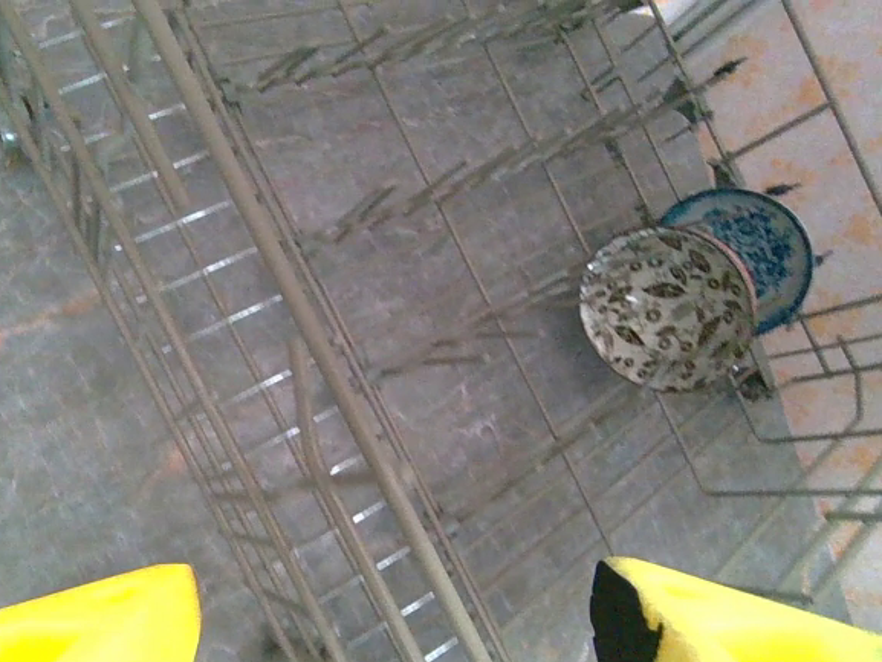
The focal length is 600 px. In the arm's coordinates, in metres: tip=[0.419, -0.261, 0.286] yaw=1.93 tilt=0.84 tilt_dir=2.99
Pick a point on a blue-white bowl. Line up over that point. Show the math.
Blue-white bowl: pixel (760, 245)
Going straight down, the gripper lands at: (162, 546)
Gap right in the image ~ 0.358 m
Gap up in the image ~ 0.194 m
Image right, in the arm's axes = (cos(yaw), sin(yaw)) = (cos(1.93), sin(1.93)) = (-0.352, 0.936)
Image up, in the arm's axes = (-sin(yaw), cos(yaw)) = (-0.936, -0.352)
Move = gap right * image right + gap up * image up = 0.358 * (-0.352, 0.936) + 0.194 * (-0.936, -0.352) = (-0.308, 0.267) m
Goal = tip + move = (0.419, -0.261) + (-0.308, 0.267) = (0.111, 0.006) m
Distance to move = sqrt((-0.308)**2 + 0.267**2) = 0.408 m
Lined up already (within 0.02 m)? 0.408 >= 0.02, so no
